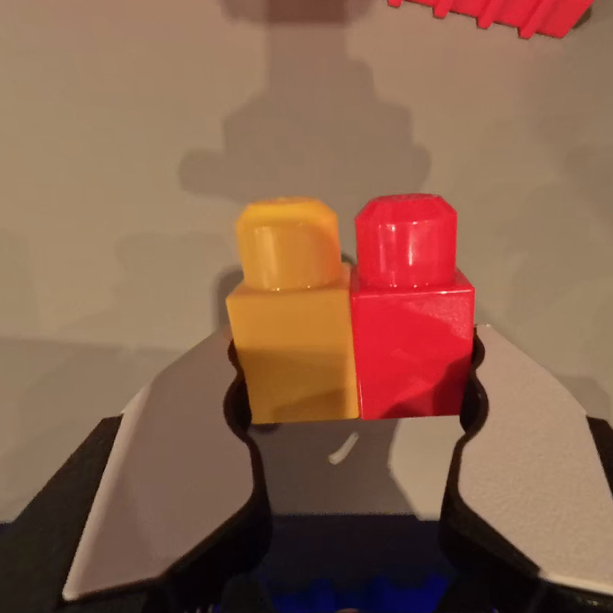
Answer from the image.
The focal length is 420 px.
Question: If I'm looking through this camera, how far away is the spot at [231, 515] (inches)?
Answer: Around 2.6 inches

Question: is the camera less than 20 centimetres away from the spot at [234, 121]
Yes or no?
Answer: No

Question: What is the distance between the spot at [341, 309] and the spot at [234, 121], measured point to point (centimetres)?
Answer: Around 20.5 centimetres

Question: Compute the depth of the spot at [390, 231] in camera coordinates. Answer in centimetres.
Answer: Around 10.4 centimetres

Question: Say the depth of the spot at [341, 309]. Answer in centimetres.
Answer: Around 10.9 centimetres

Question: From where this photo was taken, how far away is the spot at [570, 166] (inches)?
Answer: Around 11.3 inches

